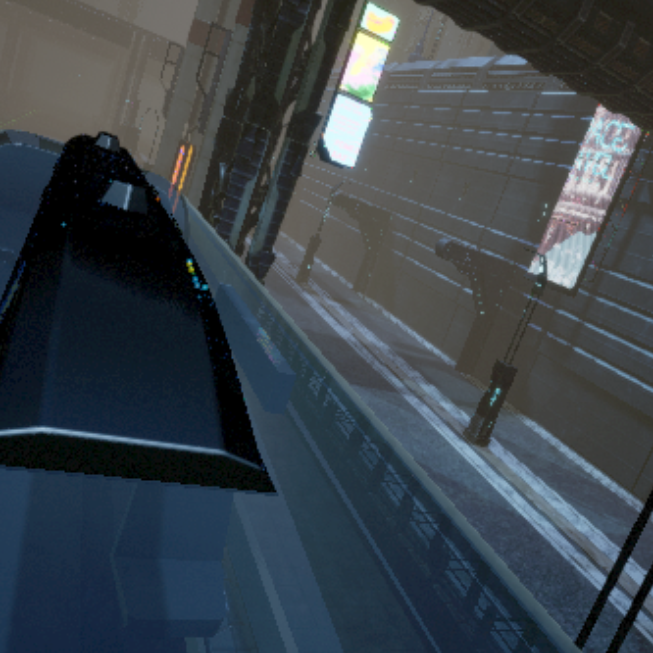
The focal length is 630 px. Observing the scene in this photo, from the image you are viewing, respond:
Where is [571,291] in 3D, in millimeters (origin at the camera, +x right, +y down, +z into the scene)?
(8589, -1221, 21259)

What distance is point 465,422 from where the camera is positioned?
63.7 ft

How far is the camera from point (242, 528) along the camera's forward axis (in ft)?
11.9

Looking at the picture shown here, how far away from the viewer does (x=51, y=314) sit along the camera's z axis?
4.85 ft

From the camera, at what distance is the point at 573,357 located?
69.2 feet

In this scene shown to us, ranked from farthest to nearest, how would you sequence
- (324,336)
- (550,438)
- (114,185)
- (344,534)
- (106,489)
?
(324,336), (550,438), (344,534), (106,489), (114,185)

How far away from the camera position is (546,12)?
537 inches

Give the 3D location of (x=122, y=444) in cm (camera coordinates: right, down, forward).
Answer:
(-38, 22, 121)

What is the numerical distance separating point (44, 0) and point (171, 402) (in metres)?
66.7

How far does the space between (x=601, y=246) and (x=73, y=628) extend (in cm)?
2167

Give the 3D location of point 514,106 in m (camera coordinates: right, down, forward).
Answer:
(8.43, -9.71, 27.42)

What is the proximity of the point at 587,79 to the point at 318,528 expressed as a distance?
13090 millimetres

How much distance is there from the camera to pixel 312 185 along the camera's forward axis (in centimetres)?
4870

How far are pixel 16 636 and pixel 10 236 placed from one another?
426 centimetres

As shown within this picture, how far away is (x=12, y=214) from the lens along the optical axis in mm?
6243

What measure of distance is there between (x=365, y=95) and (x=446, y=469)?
8859 mm

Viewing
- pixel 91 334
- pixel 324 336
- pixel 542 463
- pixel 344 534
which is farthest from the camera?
pixel 324 336

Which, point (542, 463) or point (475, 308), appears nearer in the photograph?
point (542, 463)

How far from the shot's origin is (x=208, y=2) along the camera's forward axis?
29896 mm

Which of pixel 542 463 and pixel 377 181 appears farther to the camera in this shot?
pixel 377 181

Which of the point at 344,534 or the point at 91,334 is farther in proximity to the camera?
the point at 344,534

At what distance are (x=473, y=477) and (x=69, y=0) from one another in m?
59.0

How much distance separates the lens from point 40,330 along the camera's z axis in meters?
1.42
